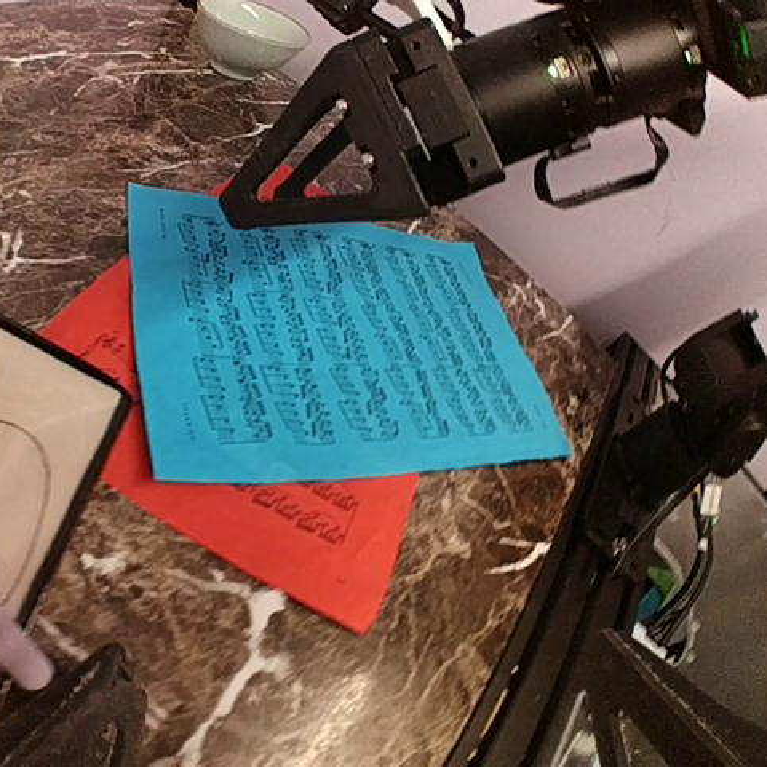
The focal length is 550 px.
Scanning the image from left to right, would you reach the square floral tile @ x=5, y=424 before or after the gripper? before
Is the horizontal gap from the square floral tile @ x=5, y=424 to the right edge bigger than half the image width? yes
